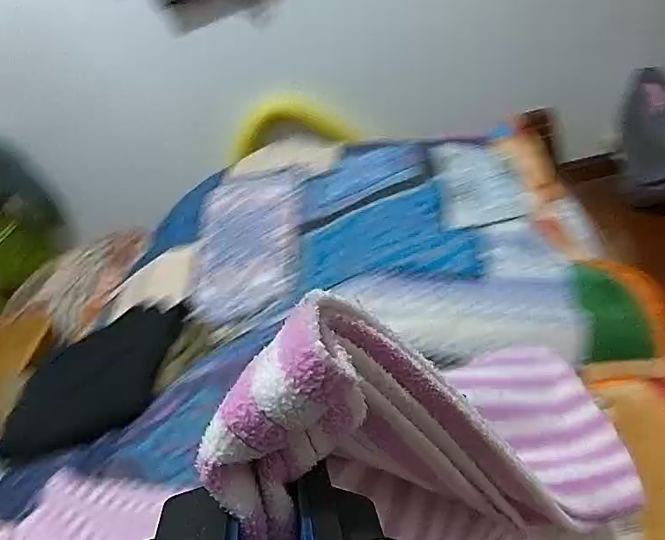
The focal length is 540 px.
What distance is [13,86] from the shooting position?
5.318ft

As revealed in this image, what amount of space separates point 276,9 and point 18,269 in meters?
1.267

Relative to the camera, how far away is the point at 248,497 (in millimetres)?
89

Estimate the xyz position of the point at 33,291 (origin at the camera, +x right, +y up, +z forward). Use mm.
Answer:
(-779, -43, 1249)

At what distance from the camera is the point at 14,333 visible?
1009 millimetres

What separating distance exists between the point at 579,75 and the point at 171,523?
72.55 inches

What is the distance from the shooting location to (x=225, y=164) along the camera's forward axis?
1782 millimetres

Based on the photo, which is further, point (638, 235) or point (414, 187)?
point (638, 235)

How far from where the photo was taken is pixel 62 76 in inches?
63.49

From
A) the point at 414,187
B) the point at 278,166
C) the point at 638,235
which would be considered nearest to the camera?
the point at 414,187

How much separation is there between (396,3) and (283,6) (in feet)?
1.121

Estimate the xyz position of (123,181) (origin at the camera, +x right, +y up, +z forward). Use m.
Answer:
(-0.743, 0.330, 1.816)

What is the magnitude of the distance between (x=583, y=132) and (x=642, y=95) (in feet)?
0.890

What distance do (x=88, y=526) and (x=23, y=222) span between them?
1.766 meters

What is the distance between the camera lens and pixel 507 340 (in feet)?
1.439

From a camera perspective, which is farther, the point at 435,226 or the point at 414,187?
the point at 414,187

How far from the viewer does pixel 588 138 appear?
1671 millimetres

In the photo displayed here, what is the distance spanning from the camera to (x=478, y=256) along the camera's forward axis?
53.5 centimetres

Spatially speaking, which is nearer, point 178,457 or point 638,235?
point 178,457

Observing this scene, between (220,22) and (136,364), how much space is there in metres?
1.311

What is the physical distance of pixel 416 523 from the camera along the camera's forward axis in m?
0.137

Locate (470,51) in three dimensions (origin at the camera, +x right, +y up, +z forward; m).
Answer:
(0.445, 0.687, 1.557)

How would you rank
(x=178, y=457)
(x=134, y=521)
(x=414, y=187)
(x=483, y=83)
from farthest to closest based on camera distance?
(x=483, y=83) > (x=414, y=187) > (x=178, y=457) > (x=134, y=521)
